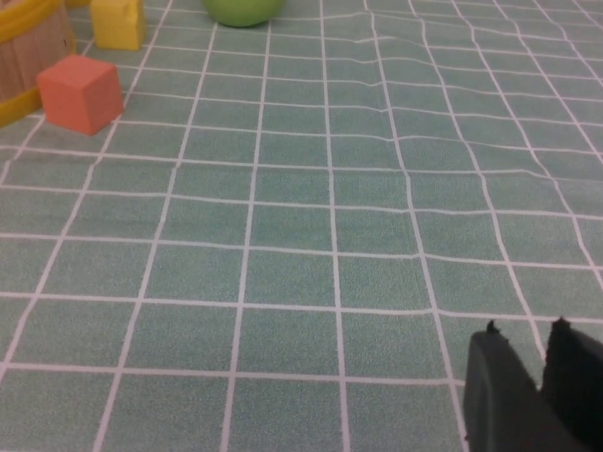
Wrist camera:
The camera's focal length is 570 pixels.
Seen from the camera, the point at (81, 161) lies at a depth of 36 centimetres.
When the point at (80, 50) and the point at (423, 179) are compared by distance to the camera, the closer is the point at (423, 179).
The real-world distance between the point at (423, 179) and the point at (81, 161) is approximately 21 centimetres.
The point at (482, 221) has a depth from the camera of 33 centimetres.
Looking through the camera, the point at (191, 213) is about 33 centimetres away.
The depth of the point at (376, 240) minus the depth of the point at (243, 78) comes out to -13 centimetres.
